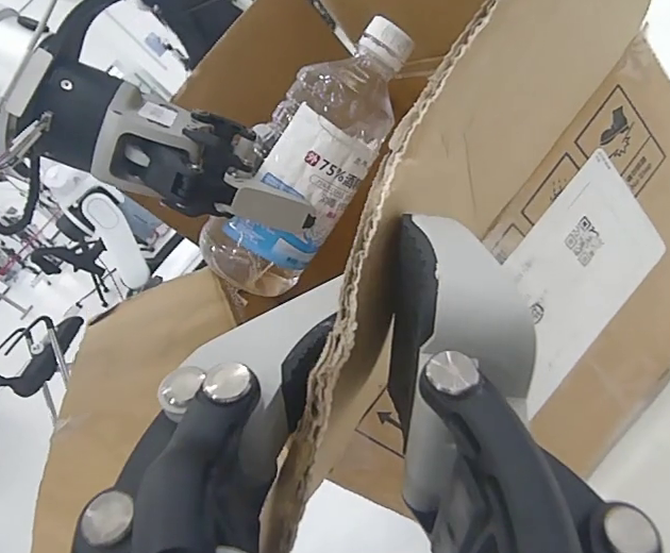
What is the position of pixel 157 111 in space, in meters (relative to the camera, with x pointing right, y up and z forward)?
(-0.098, 0.088, 0.282)

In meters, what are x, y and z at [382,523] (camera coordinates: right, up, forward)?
(0.030, -0.176, 0.356)

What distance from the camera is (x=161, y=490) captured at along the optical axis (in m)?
0.071

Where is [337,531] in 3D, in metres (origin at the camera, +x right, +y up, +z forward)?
(-0.001, -0.193, 0.382)

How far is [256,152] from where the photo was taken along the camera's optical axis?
0.301 meters

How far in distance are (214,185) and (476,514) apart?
23.8 cm

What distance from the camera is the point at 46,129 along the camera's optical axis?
26.3 centimetres

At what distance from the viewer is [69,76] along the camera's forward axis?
0.263 m

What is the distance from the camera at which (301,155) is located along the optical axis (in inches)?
11.48

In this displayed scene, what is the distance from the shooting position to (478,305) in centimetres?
9.3

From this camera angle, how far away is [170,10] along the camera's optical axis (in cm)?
26.2

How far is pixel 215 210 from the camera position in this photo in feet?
0.949

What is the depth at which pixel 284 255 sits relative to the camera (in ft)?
1.027
